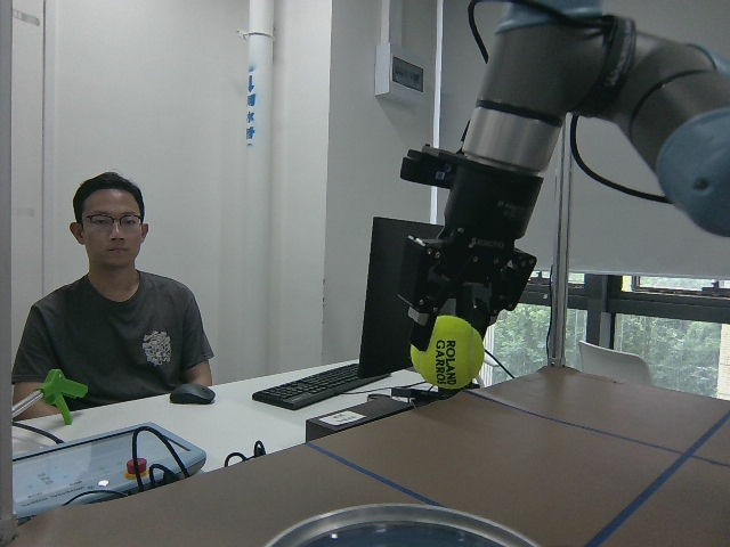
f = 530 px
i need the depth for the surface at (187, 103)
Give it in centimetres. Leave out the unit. 258.2
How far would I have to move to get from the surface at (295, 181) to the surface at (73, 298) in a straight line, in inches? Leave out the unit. 50.0
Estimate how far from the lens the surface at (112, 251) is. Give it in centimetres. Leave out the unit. 146.3
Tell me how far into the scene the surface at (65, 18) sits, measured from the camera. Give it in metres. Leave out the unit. 2.205
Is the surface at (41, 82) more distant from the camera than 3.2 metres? No
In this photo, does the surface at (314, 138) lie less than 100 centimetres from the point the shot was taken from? No
